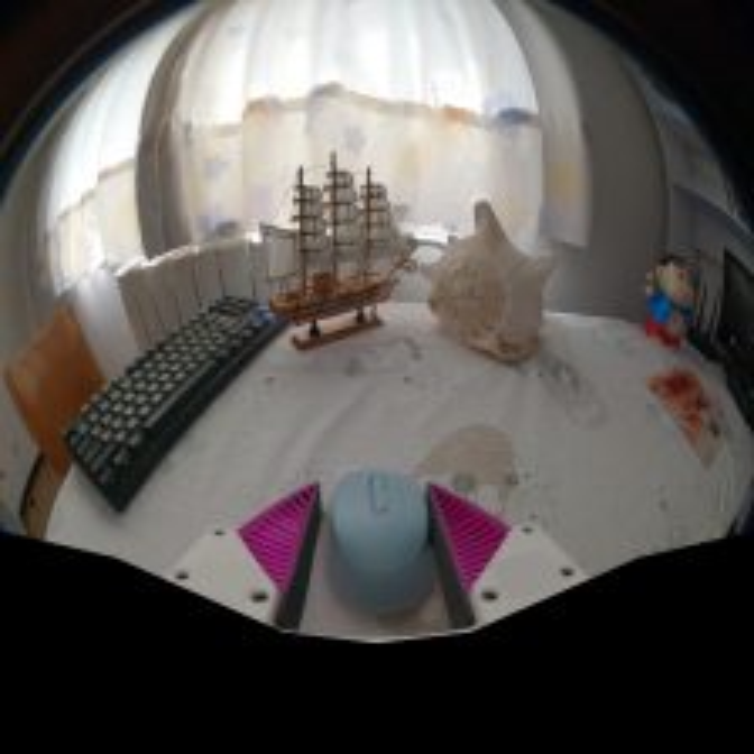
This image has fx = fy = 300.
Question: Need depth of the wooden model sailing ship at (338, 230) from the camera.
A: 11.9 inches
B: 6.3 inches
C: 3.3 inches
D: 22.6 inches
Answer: A

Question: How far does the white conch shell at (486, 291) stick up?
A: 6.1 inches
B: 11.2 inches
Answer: A

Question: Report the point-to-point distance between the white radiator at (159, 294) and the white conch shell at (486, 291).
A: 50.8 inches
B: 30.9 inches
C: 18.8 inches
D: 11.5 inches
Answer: B

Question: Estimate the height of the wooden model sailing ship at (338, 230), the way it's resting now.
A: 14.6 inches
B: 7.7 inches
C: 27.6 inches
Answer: B

